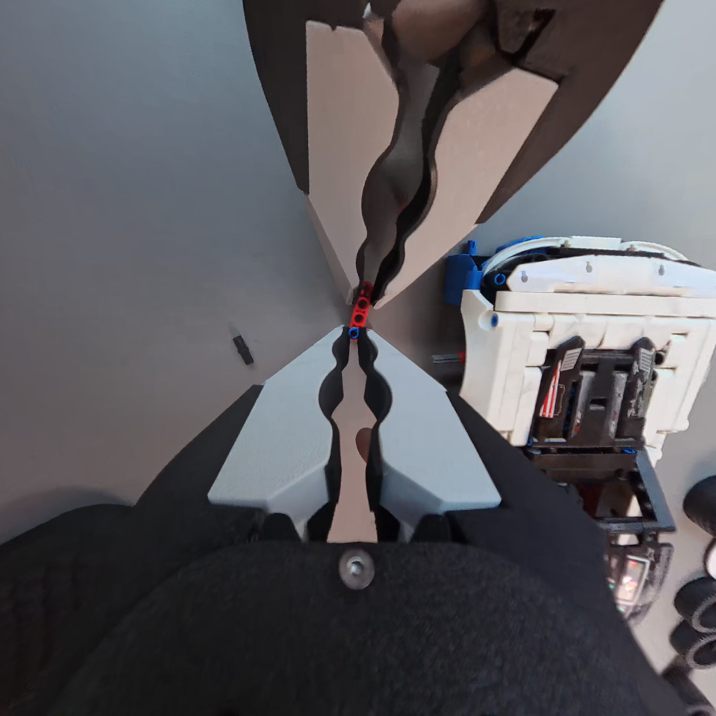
1. What's the depth of the red beam at 360,308 in this frame? Answer in a sentence.
Along the camera's viewing axis, the red beam at 360,308 is 16.0 centimeters out.
2. What's the depth of the point at 2,704 in this frame? Answer in a sentence.
Along the camera's viewing axis, the point at 2,704 is 20.0 centimeters out.
3. What's the depth of the point at 135,316 in this frame? Answer in a sentence.
Along the camera's viewing axis, the point at 135,316 is 15.8 centimeters out.
4. What's the depth of the point at 694,375 in this frame? Answer in a sentence.
Along the camera's viewing axis, the point at 694,375 is 13.8 centimeters out.
5. What's the depth of the point at 62,242 in this frame? Answer in a sentence.
Along the camera's viewing axis, the point at 62,242 is 14.6 centimeters out.
6. What's the depth of the point at 706,583 in this frame? Answer in a sentence.
Along the camera's viewing axis, the point at 706,583 is 23.9 centimeters out.
